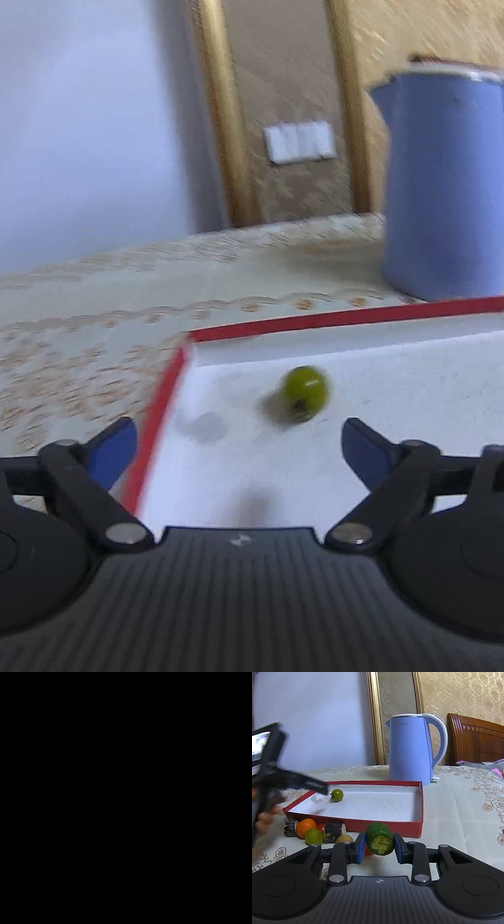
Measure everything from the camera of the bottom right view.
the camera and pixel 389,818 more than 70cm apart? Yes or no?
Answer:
no
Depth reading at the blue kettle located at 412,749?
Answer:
41.3cm
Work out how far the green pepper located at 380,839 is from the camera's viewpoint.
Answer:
12.6cm
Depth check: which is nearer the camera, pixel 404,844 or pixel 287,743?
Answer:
pixel 404,844
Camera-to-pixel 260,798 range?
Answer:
16.0cm
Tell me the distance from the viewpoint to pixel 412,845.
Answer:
9.5cm
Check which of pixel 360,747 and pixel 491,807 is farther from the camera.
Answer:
pixel 360,747
